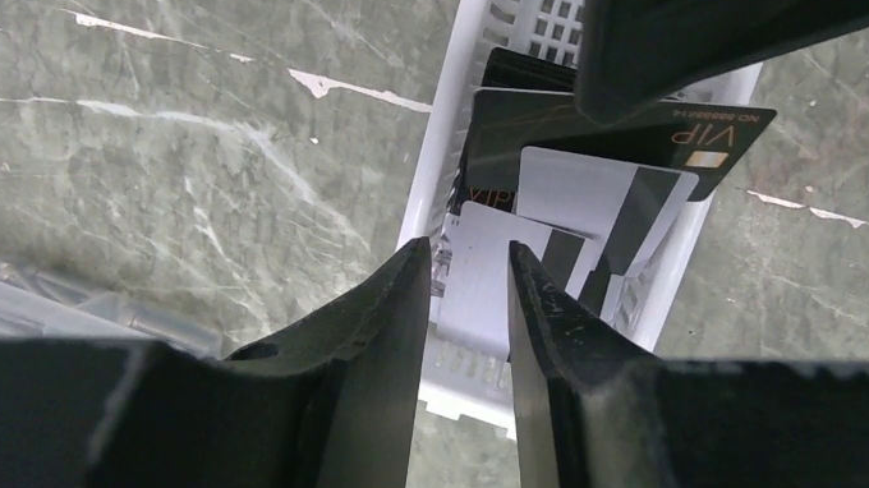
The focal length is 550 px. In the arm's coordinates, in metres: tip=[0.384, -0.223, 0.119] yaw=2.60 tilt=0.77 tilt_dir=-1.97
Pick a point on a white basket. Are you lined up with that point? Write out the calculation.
White basket: at (453, 83)
Going straight down, the gripper lands at: (499, 213)
Offset right in the image ≈ -0.017 m
Offset up in the image ≈ 0.048 m
Image right, in the arm's axes = (cos(yaw), sin(yaw)) = (cos(2.60), sin(2.60)) = (-0.857, 0.516)
Image up, in the arm's axes = (-sin(yaw), cos(yaw)) = (-0.516, -0.857)
Move = offset right · image right + offset up · image up = -0.017 · (-0.857, 0.516) + 0.048 · (-0.516, -0.857) = (-0.010, -0.050) m
New position = tip + move = (0.384, -0.223) + (-0.010, -0.050) = (0.374, -0.273) m
Distance to move = √((-0.010)² + (-0.050)²) = 0.051 m
Lined up (within 0.02 m)? 0.051 ≥ 0.02, so no
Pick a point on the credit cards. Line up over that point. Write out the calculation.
Credit cards: at (597, 198)
Going straight down, the gripper lands at: (499, 213)
Offset right in the image ≈ 0.036 m
Offset up in the image ≈ 0.009 m
Image right, in the arm's axes = (cos(yaw), sin(yaw)) = (cos(2.60), sin(2.60)) = (-0.857, 0.516)
Image up, in the arm's axes = (-sin(yaw), cos(yaw)) = (-0.516, -0.857)
Move = offset right · image right + offset up · image up = 0.036 · (-0.857, 0.516) + 0.009 · (-0.516, -0.857) = (-0.035, 0.011) m
New position = tip + move = (0.384, -0.223) + (-0.035, 0.011) = (0.349, -0.212) m
Distance to move = √((-0.035)² + 0.011²) = 0.037 m
Lined up before moving (within 0.02 m)? 0.037 ≥ 0.02, so no
